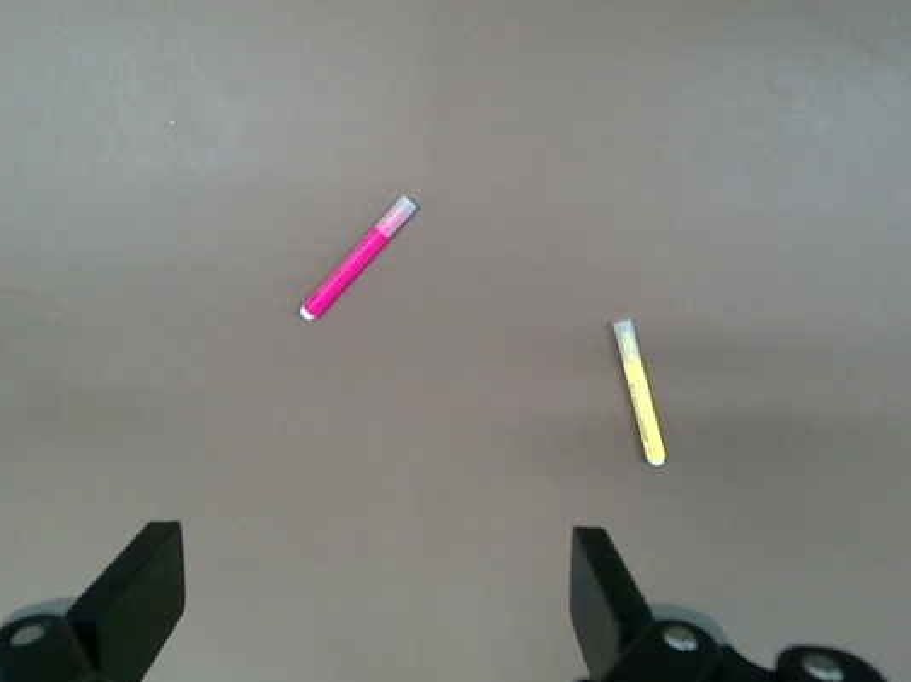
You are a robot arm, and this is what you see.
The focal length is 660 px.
If a visual-servo error is the yellow pen seen at x=625, y=331's pixel position minus the magenta pen seen at x=372, y=242's, does the x part of that error point right or left?
a. right
b. left
a
In standard image coordinates, is the x value of the yellow pen seen at x=625, y=331 greater than half the image width?
a. yes
b. no
a
